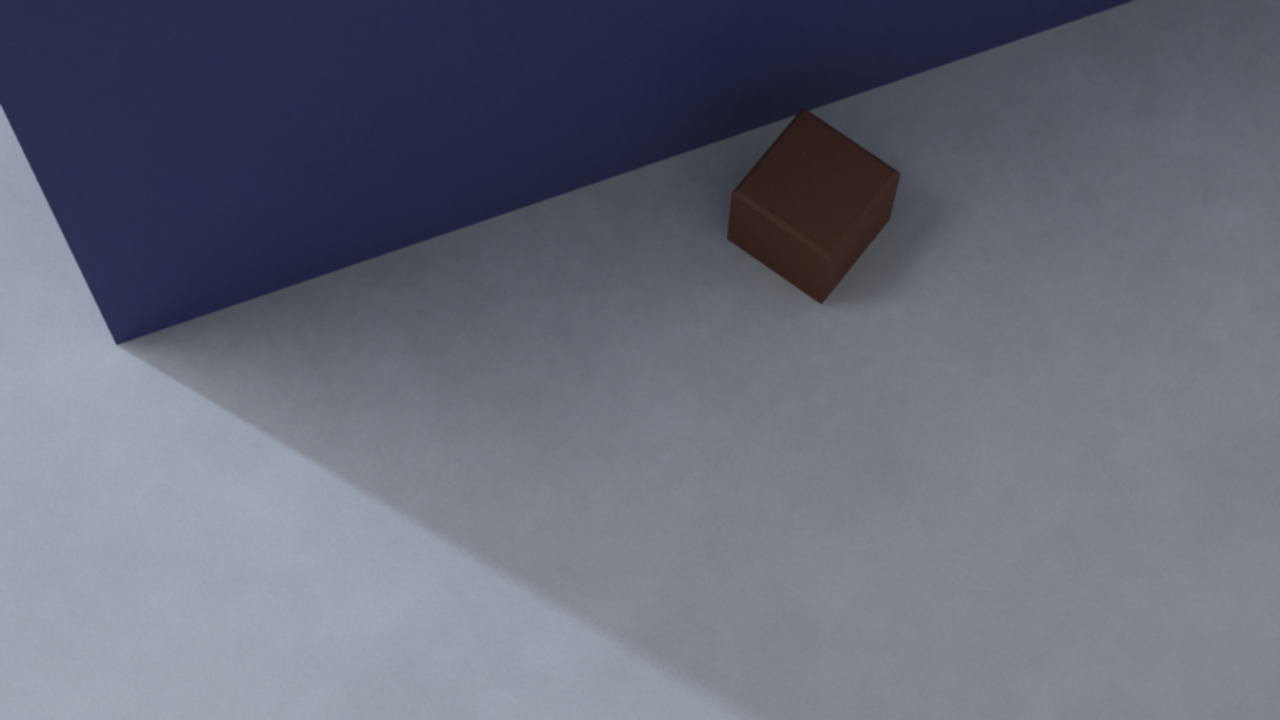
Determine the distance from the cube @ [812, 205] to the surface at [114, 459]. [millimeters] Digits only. 201
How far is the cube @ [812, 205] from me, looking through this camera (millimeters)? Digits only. 694
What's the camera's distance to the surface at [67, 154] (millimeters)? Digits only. 609
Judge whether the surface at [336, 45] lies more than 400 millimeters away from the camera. yes
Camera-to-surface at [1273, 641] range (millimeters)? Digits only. 684
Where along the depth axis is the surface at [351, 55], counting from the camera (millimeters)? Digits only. 616
